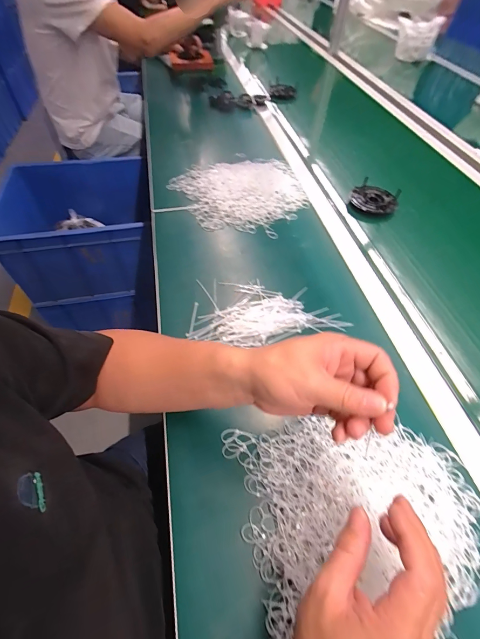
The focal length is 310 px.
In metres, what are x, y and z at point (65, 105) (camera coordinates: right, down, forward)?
(-0.626, -0.769, 1.108)

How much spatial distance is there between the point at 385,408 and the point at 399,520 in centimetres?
7.8

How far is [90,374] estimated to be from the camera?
31.1 centimetres

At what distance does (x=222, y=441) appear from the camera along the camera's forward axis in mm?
377

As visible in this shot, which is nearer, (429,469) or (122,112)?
(429,469)

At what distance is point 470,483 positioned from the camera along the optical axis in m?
0.351

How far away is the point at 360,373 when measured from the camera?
27.4 centimetres

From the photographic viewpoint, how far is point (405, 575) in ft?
0.651

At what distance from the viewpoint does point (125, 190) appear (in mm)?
1214

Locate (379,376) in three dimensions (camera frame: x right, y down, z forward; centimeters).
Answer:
(11.6, 4.8, 25.7)

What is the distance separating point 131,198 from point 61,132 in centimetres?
33.1

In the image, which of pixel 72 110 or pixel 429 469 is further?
pixel 72 110

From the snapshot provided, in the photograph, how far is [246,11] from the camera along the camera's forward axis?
1502 mm

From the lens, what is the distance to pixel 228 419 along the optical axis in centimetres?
39.1

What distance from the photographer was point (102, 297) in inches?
43.22

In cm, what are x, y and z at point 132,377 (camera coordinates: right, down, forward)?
(-11.4, 6.2, 33.0)

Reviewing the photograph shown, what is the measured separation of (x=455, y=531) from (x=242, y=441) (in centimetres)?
23.6

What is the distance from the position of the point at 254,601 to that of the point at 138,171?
4.090 ft

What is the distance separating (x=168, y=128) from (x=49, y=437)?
994 millimetres

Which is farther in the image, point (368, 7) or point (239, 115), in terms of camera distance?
point (368, 7)

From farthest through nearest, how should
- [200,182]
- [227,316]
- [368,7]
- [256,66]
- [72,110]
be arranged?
[368,7]
[256,66]
[72,110]
[200,182]
[227,316]

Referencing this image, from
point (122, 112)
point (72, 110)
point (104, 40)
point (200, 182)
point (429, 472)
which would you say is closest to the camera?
point (429, 472)

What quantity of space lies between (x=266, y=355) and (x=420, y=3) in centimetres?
253.2
